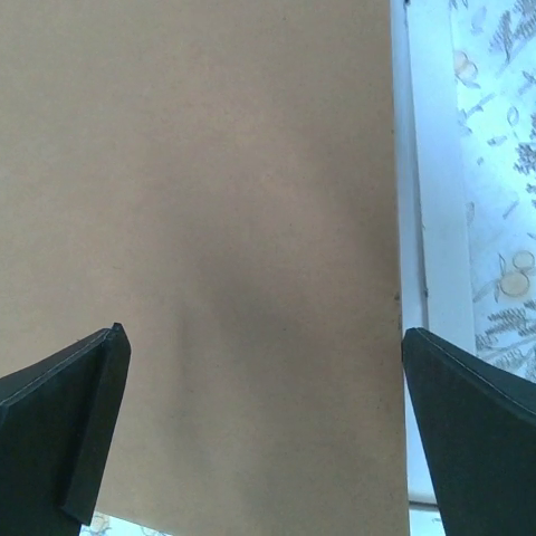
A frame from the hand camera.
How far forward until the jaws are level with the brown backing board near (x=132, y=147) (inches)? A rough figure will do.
About 6 inches.

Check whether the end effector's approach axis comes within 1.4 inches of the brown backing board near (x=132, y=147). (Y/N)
N.

